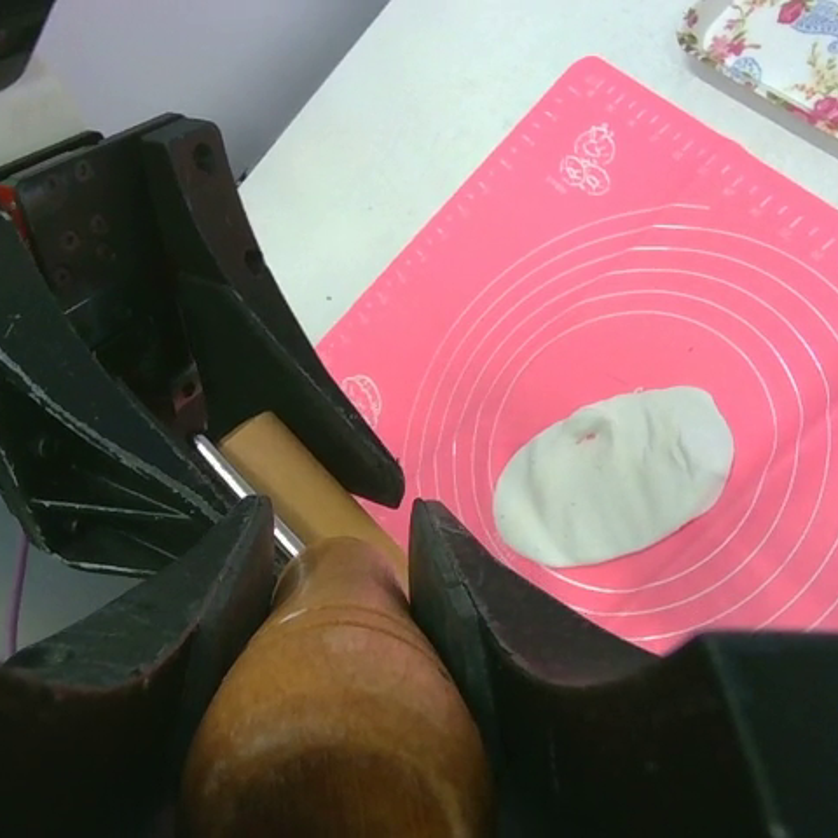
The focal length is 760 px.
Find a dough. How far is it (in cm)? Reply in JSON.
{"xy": [615, 475], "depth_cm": 38.2}
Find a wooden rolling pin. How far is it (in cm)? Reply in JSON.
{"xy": [337, 751], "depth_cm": 7.0}
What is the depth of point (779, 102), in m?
0.37
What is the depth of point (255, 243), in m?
0.22
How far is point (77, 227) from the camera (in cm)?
19.7
